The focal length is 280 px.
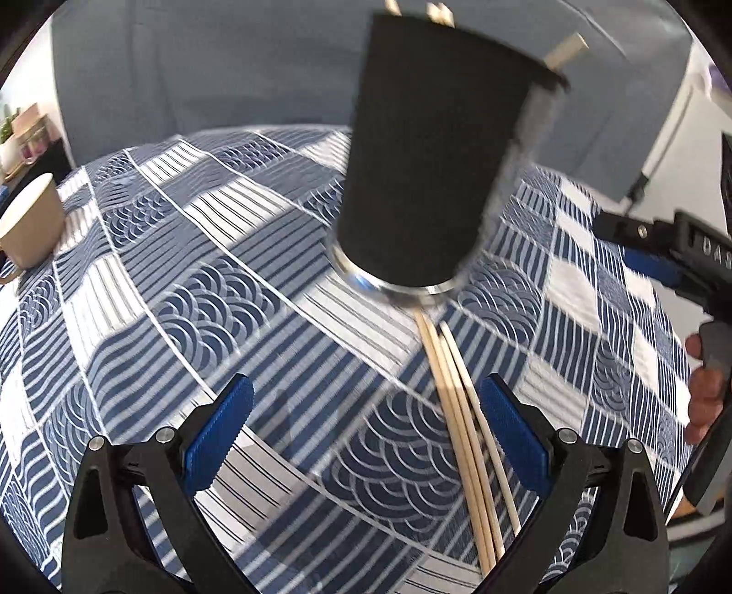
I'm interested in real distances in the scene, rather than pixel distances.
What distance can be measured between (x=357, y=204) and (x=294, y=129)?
0.252 m

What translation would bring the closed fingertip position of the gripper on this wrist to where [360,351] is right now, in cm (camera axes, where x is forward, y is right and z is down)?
(3.4, -0.2, -0.3)

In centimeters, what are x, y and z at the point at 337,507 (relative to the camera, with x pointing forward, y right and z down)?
(11.2, -1.4, 10.5)

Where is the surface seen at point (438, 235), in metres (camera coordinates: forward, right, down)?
(0.139, 0.038, -0.032)

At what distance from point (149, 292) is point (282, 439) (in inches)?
5.42

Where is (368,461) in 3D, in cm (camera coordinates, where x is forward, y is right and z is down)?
(12.9, 0.2, 8.5)

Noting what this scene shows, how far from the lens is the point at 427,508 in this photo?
11.7cm

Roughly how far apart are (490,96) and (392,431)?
0.164 metres

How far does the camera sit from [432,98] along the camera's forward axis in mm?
86

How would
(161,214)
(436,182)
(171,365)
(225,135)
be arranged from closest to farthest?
1. (436,182)
2. (171,365)
3. (161,214)
4. (225,135)

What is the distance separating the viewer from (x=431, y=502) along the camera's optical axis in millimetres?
119

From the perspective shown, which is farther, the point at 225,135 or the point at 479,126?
the point at 225,135

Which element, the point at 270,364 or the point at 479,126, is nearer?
the point at 479,126

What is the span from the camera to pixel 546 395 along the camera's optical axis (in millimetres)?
165

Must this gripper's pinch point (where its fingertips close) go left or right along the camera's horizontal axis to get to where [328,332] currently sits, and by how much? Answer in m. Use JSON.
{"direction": "left", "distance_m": 0.022}

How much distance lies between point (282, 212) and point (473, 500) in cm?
24.8

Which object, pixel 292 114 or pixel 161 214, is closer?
pixel 161 214

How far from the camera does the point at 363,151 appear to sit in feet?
0.416

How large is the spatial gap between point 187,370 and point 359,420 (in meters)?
0.103

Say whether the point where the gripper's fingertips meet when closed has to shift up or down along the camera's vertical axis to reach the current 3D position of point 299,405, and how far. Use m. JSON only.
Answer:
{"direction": "down", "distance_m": 0.023}

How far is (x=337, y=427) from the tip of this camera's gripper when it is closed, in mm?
37

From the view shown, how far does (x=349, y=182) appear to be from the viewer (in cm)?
15.1

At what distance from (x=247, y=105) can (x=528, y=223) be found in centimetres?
38.3

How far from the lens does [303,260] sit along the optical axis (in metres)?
0.196

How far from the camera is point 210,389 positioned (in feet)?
0.440

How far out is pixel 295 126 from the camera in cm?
31.8

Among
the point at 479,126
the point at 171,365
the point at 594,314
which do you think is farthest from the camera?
the point at 594,314
